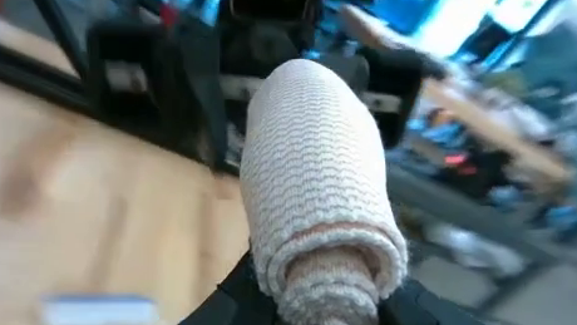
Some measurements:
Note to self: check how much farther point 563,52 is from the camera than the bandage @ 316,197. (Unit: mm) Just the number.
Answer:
1405
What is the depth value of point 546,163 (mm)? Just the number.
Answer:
1335
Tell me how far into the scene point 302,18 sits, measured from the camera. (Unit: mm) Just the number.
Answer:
241
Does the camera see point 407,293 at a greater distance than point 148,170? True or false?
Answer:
False.
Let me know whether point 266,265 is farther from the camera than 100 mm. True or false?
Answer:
False.
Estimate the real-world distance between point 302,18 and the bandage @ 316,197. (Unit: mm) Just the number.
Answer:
183
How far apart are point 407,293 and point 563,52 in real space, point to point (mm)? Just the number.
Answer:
1762
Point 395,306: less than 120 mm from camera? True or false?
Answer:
True.
